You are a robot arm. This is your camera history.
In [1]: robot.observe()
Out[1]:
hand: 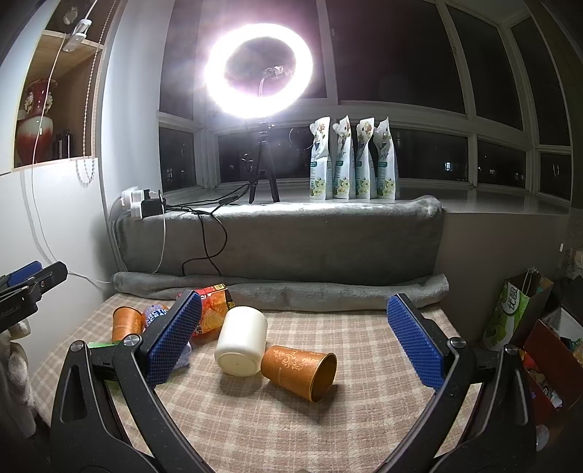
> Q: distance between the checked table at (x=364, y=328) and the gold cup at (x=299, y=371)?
Around 7.4 inches, point to point.
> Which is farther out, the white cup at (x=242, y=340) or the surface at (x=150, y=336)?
The farther one is the white cup at (x=242, y=340).
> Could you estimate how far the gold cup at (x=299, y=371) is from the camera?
It's about 8.8 inches away.
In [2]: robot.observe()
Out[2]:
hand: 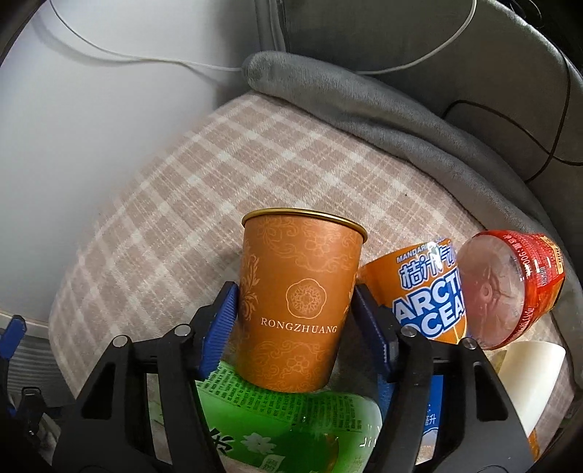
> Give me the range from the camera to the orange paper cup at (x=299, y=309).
3.5 inches, roughly.
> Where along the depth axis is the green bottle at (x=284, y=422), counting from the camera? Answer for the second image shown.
Approximately 3.0 inches.
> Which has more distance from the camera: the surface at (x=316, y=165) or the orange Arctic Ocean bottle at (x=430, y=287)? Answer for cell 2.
The surface at (x=316, y=165), I'd say.
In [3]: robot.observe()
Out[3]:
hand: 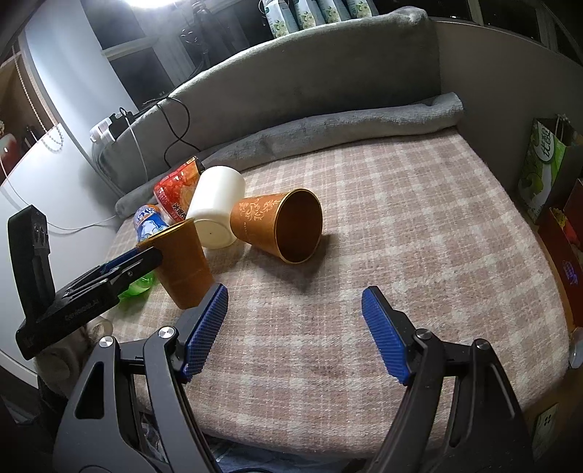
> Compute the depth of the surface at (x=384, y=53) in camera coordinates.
That's 9.7 inches.
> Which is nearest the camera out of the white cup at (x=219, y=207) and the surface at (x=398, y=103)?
The white cup at (x=219, y=207) is nearer the lens.
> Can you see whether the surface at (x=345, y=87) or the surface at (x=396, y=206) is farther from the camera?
The surface at (x=345, y=87).
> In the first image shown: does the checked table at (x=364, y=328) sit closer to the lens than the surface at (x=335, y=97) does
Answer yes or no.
Yes.
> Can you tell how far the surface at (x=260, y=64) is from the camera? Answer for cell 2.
Its depth is about 8.3 inches.
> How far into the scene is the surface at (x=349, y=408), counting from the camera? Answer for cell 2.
It's roughly 3.3 inches from the lens.
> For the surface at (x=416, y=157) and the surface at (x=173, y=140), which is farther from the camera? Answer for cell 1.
The surface at (x=416, y=157) lies farther out.
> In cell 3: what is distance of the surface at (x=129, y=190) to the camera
That's 20.6 inches.
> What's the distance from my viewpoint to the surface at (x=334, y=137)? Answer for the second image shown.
8.3 inches or so.
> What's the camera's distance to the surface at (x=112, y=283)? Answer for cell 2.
The surface at (x=112, y=283) sits about 6.1 inches away.
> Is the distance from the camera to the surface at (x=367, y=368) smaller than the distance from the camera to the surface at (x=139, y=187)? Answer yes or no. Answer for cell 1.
Yes.
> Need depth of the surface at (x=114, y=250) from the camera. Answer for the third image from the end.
I'd estimate 20.7 inches.
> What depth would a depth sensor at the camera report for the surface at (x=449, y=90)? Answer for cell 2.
Roughly 5.6 inches.
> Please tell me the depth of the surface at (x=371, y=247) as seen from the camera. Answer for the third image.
Its depth is about 8.3 inches.
